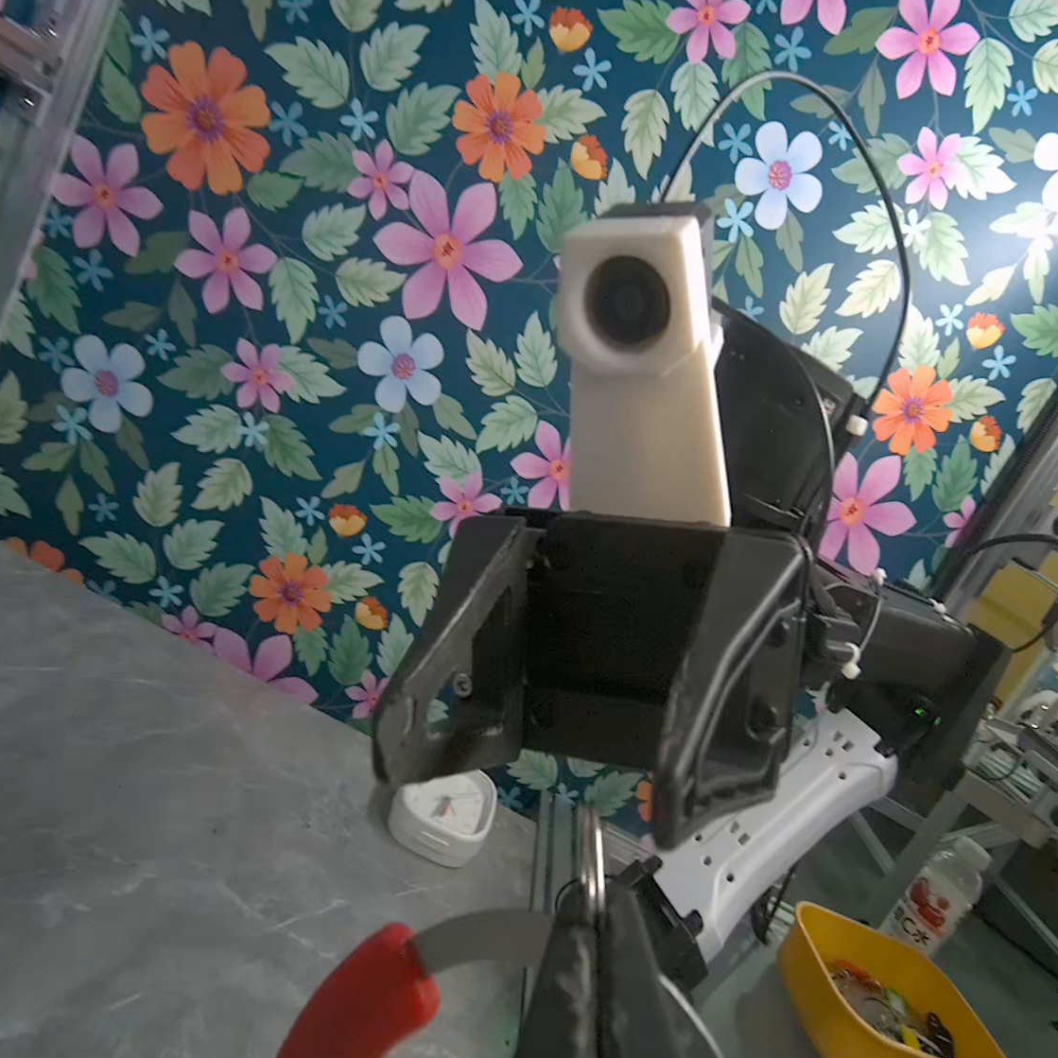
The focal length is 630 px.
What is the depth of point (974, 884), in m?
0.813
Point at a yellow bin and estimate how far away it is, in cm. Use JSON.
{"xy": [862, 1056], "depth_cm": 60.0}
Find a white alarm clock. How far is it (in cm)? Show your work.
Location: (441, 815)
Edge pixels: (391, 833), (493, 813)
Size in the image = √((493 - 391)² + (833 - 813)²) = 104 px
Real size ≈ 9.4 cm
Depth = focal length · real size / size in the image = 630 · 9.4 / 104 = 56.9 cm
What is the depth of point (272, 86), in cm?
60.0
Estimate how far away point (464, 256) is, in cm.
64.0
